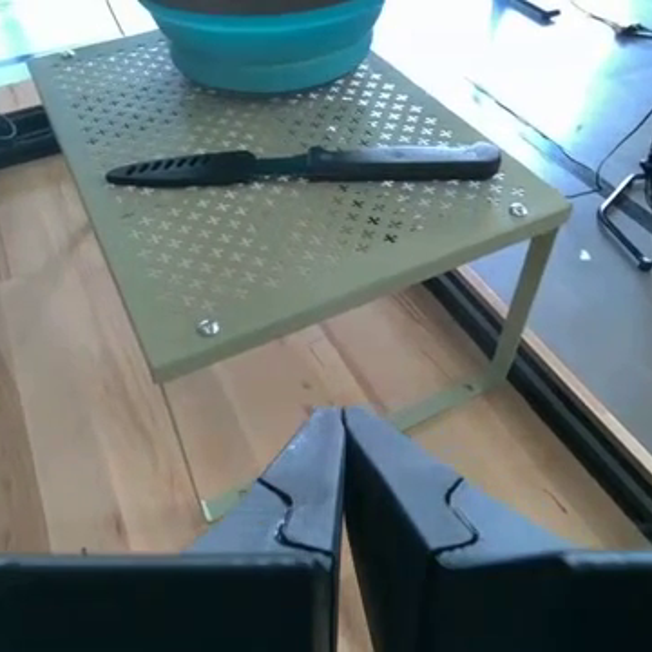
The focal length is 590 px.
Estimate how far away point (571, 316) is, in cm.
156.9
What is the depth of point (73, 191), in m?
0.579
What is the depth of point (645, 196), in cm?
184.4
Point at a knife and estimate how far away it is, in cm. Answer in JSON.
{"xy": [375, 163], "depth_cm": 32.1}
